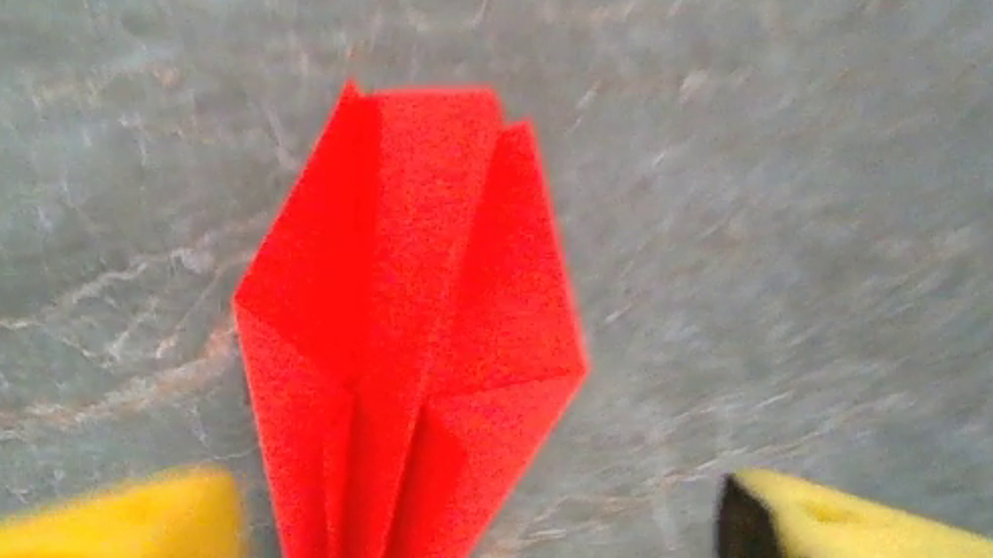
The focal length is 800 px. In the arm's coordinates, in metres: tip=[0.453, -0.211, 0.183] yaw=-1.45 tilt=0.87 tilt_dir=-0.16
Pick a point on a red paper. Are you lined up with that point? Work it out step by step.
Red paper: pixel (409, 318)
Going straight down, the gripper lands at: (314, 525)
Offset right in the image ≈ 0.026 m
Offset up in the image ≈ 0.061 m
Image right, in the arm's axes = (cos(yaw), sin(yaw)) = (cos(-1.45), sin(-1.45)) = (0.121, -0.993)
Image up, in the arm's axes = (-sin(yaw), cos(yaw)) = (0.993, 0.121)
Move = offset right · image right + offset up · image up = 0.026 · (0.121, -0.993) + 0.061 · (0.993, 0.121) = (0.064, -0.018) m
New position = tip + move = (0.453, -0.211) + (0.064, -0.018) = (0.517, -0.229) m
Distance to move = √(0.064² + (-0.018)²) = 0.066 m
Lined up (within 0.02 m)? 0.066 ≥ 0.02, so no
